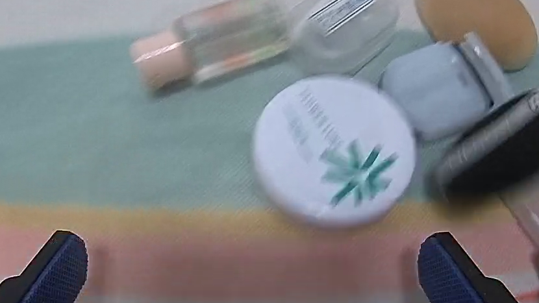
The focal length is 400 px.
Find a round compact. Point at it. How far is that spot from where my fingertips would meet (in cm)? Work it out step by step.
Where the fingertips would meet: at (250, 225), depth ≈ 13.1 cm
Round compact: at (332, 147), depth ≈ 13.0 cm
Forward = object depth - fingertip depth = 13.0 - 13.1 = -0.1 cm
Right of the fingertips ≈ 2.7 cm
Down from the fingertips ≈ -2.6 cm
Straight-line distance = √(forward² + right² + down²) = √((-0.1)² + 2.7² + (-2.6)²) = 3.7 cm
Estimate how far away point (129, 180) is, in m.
0.142
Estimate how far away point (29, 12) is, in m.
0.195
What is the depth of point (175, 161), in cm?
14.6
